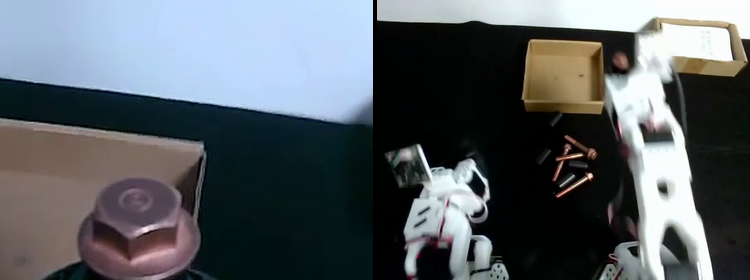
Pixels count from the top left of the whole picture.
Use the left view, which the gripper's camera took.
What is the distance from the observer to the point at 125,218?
103 millimetres

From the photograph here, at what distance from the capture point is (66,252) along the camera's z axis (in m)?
0.332

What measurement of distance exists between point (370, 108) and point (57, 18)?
21.6 centimetres

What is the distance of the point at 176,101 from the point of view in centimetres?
42.6

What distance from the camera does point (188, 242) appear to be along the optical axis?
0.107 m

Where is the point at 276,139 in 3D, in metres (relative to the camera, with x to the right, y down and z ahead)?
(0.061, 0.000, 0.407)

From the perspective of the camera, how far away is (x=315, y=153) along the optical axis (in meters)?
0.400

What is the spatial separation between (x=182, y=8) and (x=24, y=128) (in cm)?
12.0

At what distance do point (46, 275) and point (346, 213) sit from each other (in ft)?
0.609

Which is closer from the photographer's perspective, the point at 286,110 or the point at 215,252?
the point at 215,252

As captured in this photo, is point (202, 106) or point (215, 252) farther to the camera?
point (202, 106)

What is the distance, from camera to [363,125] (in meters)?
0.418

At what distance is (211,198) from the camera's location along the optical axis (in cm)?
36.9

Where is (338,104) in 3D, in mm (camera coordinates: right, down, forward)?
(102, -24, 407)

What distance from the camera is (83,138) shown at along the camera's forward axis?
1.105ft

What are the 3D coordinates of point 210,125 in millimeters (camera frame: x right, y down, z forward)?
(17, -10, 413)

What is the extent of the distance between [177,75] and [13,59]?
114 millimetres

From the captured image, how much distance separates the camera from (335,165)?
39.4cm

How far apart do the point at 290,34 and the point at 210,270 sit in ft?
0.500

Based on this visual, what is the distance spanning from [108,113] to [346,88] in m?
0.162
